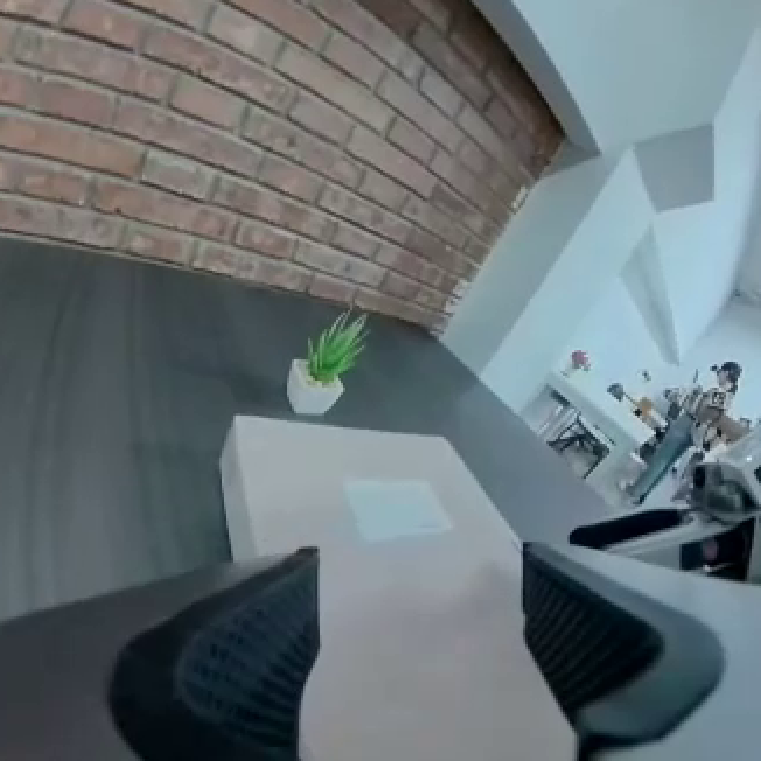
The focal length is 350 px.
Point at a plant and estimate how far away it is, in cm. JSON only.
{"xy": [337, 346], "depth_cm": 38.7}
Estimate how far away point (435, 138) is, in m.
0.66
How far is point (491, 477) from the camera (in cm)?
51.3
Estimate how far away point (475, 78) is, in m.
0.60
